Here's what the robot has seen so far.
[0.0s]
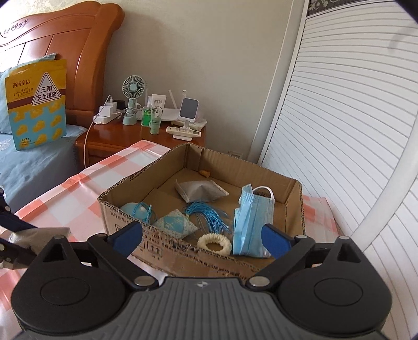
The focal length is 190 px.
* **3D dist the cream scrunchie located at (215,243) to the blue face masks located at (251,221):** 61 millimetres
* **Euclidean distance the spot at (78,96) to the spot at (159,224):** 778 millimetres
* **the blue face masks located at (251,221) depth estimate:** 246 millimetres
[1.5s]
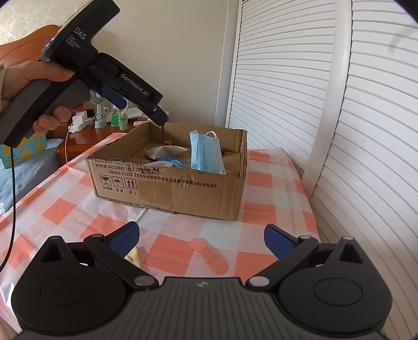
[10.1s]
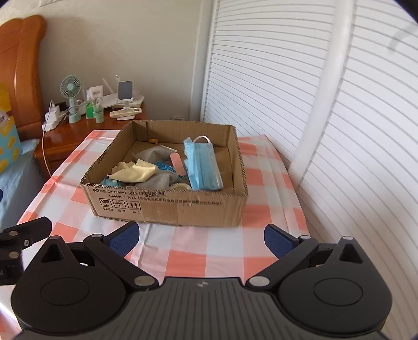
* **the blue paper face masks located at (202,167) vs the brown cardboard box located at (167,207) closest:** the brown cardboard box
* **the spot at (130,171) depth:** 318 millimetres
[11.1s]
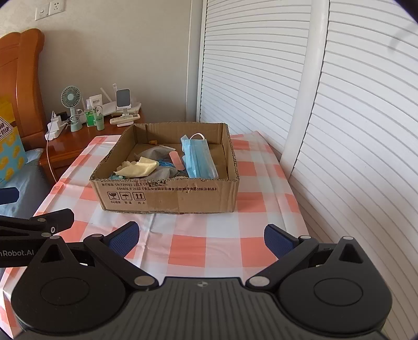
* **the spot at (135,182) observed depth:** 297 millimetres
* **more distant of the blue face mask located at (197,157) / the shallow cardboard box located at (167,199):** the blue face mask
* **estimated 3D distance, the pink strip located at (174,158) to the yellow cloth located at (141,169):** 101 millimetres
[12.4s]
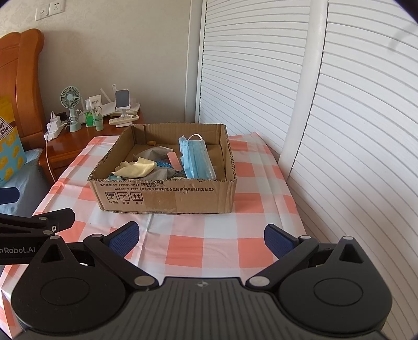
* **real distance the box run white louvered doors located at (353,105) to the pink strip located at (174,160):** 401 millimetres
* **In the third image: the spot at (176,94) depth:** 1014 millimetres
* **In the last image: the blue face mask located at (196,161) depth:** 373 millimetres
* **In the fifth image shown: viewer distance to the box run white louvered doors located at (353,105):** 265 millimetres
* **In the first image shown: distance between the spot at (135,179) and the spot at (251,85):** 826 millimetres
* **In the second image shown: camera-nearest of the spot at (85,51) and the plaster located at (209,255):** the spot at (85,51)
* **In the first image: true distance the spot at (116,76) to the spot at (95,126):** 332 millimetres
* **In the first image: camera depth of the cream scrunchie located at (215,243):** 265 millimetres
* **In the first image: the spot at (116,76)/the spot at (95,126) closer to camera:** the spot at (95,126)
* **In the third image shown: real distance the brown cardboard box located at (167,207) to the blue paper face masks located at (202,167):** 96 millimetres
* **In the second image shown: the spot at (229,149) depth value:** 487 millimetres
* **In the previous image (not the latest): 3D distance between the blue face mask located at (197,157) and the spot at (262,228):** 179 millimetres
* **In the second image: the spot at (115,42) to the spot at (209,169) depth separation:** 425 millimetres
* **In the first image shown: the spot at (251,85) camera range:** 868 millimetres
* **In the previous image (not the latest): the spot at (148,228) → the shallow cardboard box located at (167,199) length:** 62 millimetres
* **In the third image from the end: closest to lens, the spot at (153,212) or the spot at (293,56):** the spot at (153,212)
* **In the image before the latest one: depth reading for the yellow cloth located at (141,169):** 358 millimetres
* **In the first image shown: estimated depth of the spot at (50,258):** 61 millimetres
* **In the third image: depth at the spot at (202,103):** 1068 millimetres
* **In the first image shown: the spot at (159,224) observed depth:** 256 millimetres
